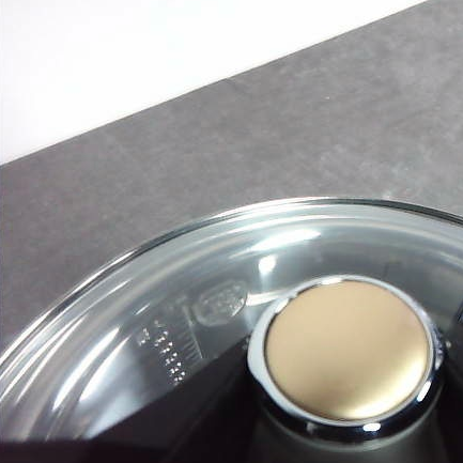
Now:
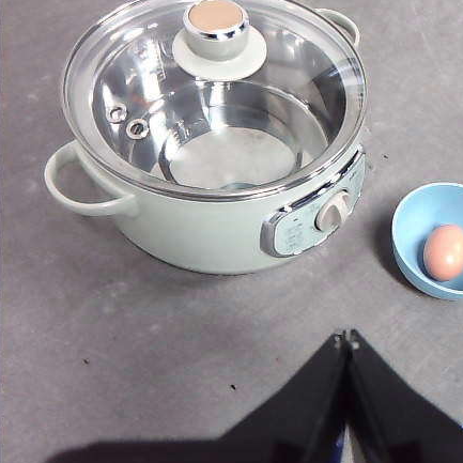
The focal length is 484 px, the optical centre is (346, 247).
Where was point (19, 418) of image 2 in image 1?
out of view
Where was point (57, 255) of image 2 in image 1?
out of view
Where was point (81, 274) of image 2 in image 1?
out of view
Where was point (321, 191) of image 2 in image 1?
out of view
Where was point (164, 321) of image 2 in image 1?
out of view
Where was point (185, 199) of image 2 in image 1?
out of view
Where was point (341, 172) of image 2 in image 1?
out of view
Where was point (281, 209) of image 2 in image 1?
out of view
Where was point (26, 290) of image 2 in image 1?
out of view
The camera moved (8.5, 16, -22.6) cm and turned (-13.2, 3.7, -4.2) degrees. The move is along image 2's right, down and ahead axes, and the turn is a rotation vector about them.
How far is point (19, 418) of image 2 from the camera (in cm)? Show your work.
In image 1: out of view, so can't triangulate
Depth ≈ 38.1 cm
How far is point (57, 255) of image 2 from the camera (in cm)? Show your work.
In image 1: out of view, so can't triangulate
Depth ≈ 45.2 cm
